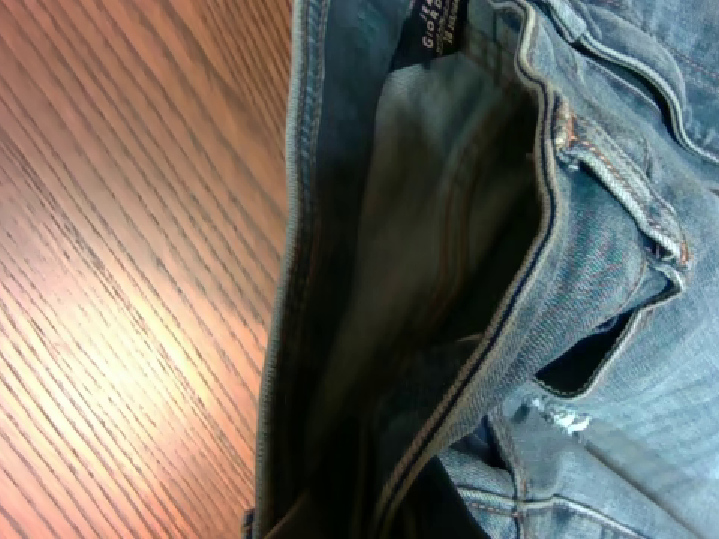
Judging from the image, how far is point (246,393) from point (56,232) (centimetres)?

10.0 cm

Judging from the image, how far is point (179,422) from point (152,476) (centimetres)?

3.1 cm

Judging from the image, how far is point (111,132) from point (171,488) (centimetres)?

16.0 cm

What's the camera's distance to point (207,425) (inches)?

8.8 in

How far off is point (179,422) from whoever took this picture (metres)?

0.221 m

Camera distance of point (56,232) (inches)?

7.6 in

